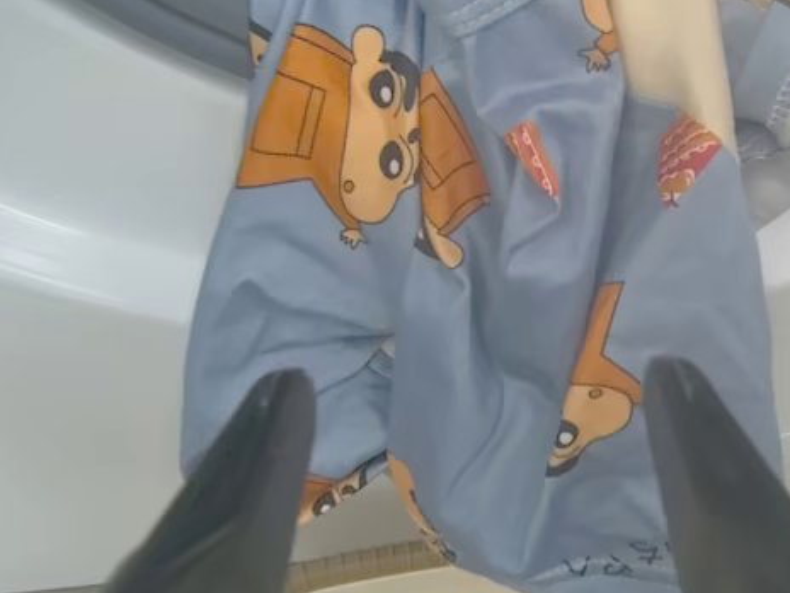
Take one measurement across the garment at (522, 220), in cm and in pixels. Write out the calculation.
True span: about 12.8 cm
Opposite edges: (233, 192), (755, 243)
Span in the image = sqrt((755 - 233)^2 + (243 - 192)^2) = 524 px
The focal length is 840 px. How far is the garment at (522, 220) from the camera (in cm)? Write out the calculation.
Distance from the camera = focal length * true span / span in the image = 840 * 12.8 / 524 = 20.5 cm
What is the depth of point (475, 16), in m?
0.195
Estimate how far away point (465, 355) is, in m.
0.217
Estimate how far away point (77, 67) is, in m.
0.206
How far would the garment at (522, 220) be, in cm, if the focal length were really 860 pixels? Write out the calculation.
Distance from the camera = focal length * true span / span in the image = 860 * 12.8 / 524 = 21.0 cm
